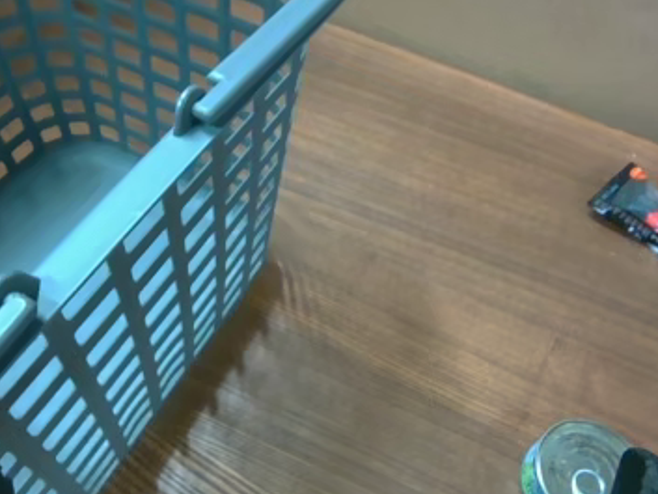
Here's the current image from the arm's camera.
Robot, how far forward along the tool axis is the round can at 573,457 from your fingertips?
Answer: 24 cm
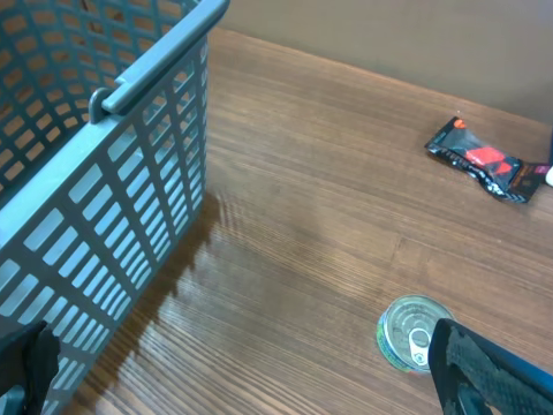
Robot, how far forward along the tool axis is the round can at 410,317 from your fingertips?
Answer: 22 cm
